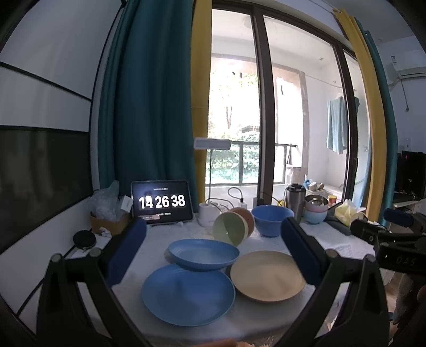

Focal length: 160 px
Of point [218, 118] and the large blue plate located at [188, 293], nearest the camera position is the large blue plate located at [188, 293].
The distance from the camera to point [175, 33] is 526 mm.
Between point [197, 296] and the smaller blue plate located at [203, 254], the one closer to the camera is point [197, 296].
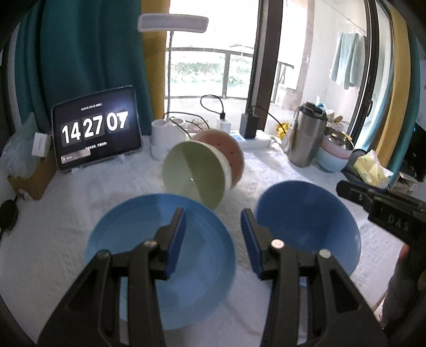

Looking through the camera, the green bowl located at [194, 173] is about 307 mm away.
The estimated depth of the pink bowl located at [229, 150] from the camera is 279 mm.
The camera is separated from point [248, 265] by 201 mm.
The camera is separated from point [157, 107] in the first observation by 622 mm.
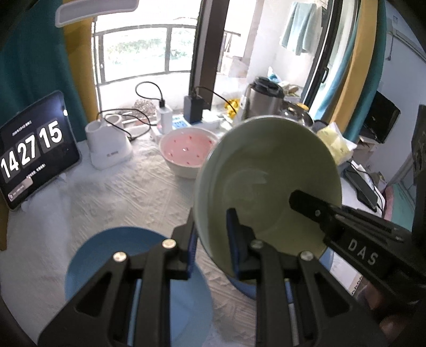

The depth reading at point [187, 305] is 142 mm.
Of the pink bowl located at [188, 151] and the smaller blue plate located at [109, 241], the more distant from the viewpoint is the pink bowl.
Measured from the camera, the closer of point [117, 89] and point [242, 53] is point [117, 89].
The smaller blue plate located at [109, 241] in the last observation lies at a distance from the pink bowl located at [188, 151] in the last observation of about 239 mm.
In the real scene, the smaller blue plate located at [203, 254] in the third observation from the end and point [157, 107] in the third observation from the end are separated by 582 mm, point to point.
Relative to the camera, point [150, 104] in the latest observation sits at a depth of 1490 mm.
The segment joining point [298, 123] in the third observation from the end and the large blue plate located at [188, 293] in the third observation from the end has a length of 2643 mm.
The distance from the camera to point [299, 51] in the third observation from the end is 1913 mm.
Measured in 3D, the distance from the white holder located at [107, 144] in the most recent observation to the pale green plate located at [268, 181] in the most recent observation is 324 mm.
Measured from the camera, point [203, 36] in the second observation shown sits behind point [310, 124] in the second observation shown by 1007 mm.
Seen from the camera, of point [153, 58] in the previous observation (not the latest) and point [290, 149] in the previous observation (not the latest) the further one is point [290, 149] in the previous observation (not the latest).
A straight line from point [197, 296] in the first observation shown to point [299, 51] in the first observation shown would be 3237 mm long.
